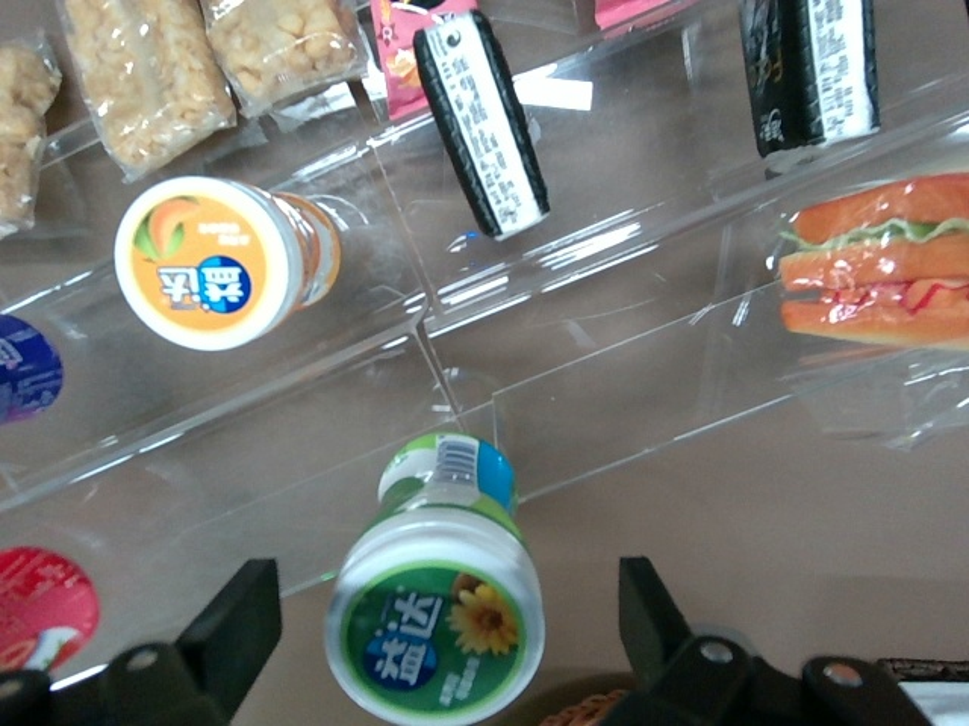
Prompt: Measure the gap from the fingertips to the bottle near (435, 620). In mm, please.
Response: I'd put it at 18 mm.

